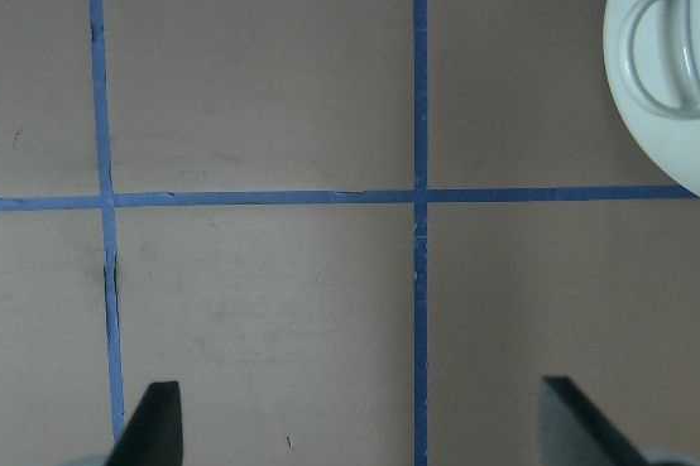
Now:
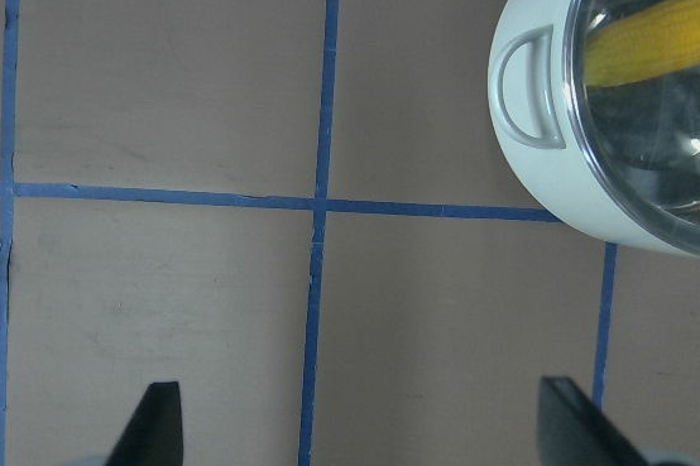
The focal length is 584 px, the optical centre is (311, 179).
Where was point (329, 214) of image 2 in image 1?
[430, 205]
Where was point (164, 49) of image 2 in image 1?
[248, 47]
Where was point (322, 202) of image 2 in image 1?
[423, 193]
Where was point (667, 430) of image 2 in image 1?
out of view
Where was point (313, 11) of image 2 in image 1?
out of view
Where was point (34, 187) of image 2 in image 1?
[133, 197]
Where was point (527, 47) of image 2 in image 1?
[659, 4]
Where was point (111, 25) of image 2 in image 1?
[194, 28]
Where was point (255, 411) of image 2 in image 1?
[367, 411]
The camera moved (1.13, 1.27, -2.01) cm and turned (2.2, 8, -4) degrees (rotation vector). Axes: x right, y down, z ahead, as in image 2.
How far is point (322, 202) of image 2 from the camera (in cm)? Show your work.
Match in image 1: (423, 193)
Lens distortion: small
Corrected for the turn = (423, 193) rotated by (-2.2, -8, 4) degrees = (338, 220)
Parallax in y = 220 − 202 = 18 px
Pixels from centre = 220 − 179 = 41 px
Depth = (focal length × move down − pixels from centre × move ahead) / parallax = (584 × 1.27 − 41 × (-2.01)) / 18 = (741.68 − (-82.41)) / 18 = 824.09 / 18 = 45.8 cm
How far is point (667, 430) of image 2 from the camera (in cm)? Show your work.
Match in image 1: out of view, so can't triangulate
Depth by eye ≈ 48.8 cm
